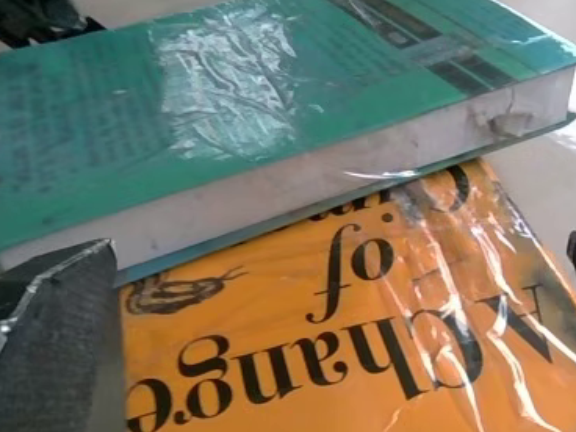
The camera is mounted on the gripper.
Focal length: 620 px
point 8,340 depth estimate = 7 centimetres
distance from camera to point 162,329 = 20 centimetres
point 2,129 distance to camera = 24 centimetres
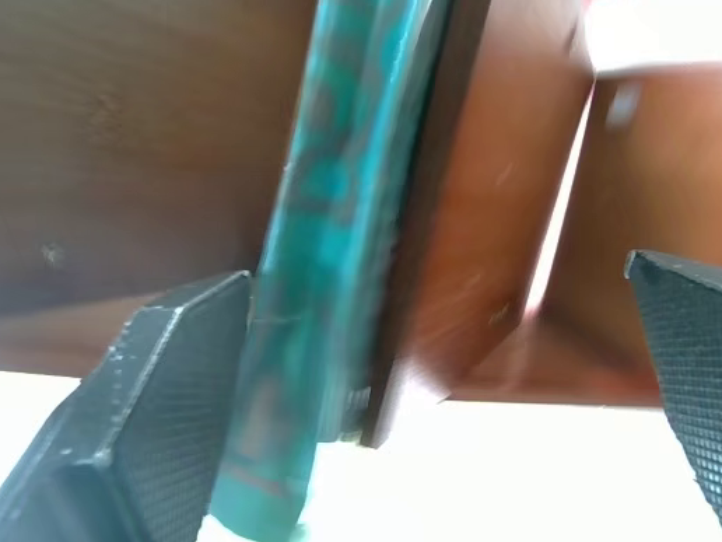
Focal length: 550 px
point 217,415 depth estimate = 9 centimetres
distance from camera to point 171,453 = 7 centimetres
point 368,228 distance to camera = 12 centimetres
